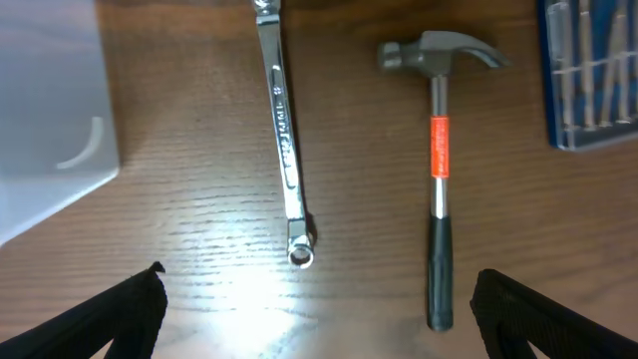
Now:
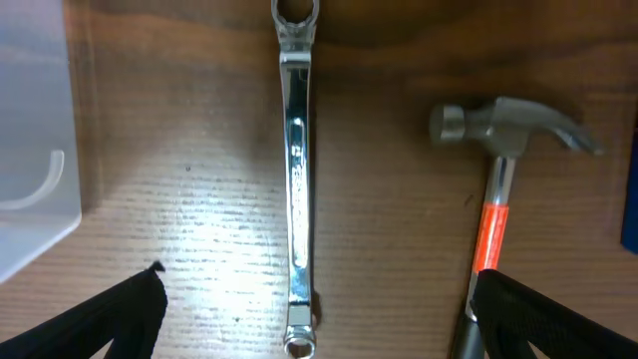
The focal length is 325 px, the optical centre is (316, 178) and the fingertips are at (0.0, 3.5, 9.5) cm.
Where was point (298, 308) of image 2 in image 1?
[295, 223]
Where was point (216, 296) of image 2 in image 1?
[230, 226]
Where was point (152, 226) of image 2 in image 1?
[173, 172]
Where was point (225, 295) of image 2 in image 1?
[237, 224]
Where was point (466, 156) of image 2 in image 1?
[411, 83]
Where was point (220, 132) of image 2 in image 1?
[219, 87]
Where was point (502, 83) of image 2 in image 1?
[429, 22]
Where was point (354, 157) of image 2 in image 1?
[324, 95]
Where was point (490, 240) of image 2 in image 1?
[438, 146]
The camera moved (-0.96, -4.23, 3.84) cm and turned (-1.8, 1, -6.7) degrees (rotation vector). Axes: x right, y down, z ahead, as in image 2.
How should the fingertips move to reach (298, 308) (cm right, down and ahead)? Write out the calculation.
Match in image 1: (295, 223)
Lens distortion: small
With the camera's turn undone = (295, 223) rotated by (1.8, -1, 6.7) degrees = (285, 210)
Parallax in y = 210 - 308 = -98 px
Pixels from centre = 210 - 178 = 32 px
Depth = (focal length · move down - pixels from centre · move ahead) / parallax = (325 · (-4.23) - 32 · 3.84) / (-98) = (-1374.75 - 122.88) / (-98) = -1497.63 / (-98) = 15.3 cm
Right of the camera = (x - centre x) · depth / focal length = (298 - 316) · 15.3 / 325 = -0.8 cm
Down from the camera = (y - centre y) · depth / focal length = (308 - 178) · 15.3 / 325 = 6.1 cm
Offset = (right, down, depth) - fingertips = (-0.8, 6.1, 15.3) - (0.0, 3.5, 9.5) = (-0.8, 2.6, 5.8) cm
Between the fingers? no
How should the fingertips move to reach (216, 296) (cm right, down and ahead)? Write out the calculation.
Match in image 1: (230, 226)
Lens distortion: small
With the camera's turn undone = (230, 226) rotated by (1.8, -1, 6.7) degrees = (220, 205)
Parallax in y = 205 - 296 = -91 px
Pixels from centre = 205 - 178 = 27 px
Depth = (focal length · move down - pixels from centre · move ahead) / parallax = (325 · (-4.23) - 27 · 3.84) / (-91) = (-1374.75 - 103.68) / (-91) = -1478.43 / (-91) = 16.2 cm
Right of the camera = (x - centre x) · depth / focal length = (216 - 316) · 16.2 / 325 = -5.0 cm
Down from the camera = (y - centre y) · depth / focal length = (296 - 178) · 16.2 / 325 = 5.9 cm
Offset = (right, down, depth) - fingertips = (-5.0, 5.9, 16.2) - (0.0, 3.5, 9.5) = (-5.0, 2.4, 6.7) cm
Between the fingers? no
